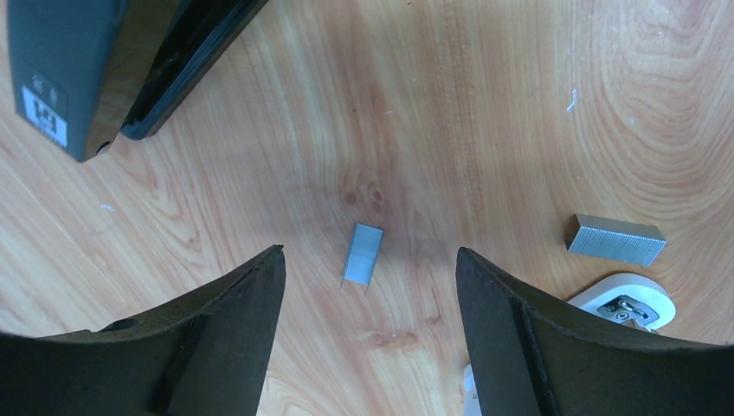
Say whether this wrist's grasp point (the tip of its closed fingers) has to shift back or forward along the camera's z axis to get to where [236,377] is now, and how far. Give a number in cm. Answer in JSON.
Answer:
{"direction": "back", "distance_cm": 5.4}

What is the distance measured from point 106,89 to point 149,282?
0.522 ft

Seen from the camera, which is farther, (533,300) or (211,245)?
(211,245)

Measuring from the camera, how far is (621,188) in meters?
0.127

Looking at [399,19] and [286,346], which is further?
[286,346]

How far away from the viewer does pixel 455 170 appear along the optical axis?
0.446 feet

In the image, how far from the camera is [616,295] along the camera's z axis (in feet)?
0.468

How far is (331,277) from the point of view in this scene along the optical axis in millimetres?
183

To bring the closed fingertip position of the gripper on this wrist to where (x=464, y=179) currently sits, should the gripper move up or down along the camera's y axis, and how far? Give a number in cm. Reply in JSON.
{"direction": "up", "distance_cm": 2.9}

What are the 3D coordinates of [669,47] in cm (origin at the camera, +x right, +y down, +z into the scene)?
(8.1, -4.5, 10.1)

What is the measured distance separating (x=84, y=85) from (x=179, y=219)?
10.1cm

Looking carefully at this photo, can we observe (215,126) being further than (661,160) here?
Yes

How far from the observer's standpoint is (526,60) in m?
0.110

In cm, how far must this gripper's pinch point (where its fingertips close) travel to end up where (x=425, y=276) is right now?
3.5

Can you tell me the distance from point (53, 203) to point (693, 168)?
0.919 ft

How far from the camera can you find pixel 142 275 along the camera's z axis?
0.706 ft

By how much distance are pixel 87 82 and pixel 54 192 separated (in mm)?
138

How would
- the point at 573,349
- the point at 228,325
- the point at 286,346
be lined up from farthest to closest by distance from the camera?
the point at 286,346
the point at 228,325
the point at 573,349

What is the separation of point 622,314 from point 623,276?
0.64 inches

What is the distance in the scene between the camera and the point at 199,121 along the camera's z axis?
0.479ft

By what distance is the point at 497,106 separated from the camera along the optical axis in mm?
120

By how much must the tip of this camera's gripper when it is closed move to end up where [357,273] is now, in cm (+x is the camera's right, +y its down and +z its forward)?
(-0.6, 1.1, 2.6)

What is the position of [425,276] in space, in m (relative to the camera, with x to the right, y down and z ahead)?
(0.023, 0.029, 0.170)

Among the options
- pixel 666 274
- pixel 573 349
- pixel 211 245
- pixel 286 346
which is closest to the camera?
pixel 573 349

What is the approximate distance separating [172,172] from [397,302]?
120 millimetres

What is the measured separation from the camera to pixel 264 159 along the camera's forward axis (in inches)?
5.91

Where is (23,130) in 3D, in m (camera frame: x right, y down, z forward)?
(-0.158, -0.037, 0.168)
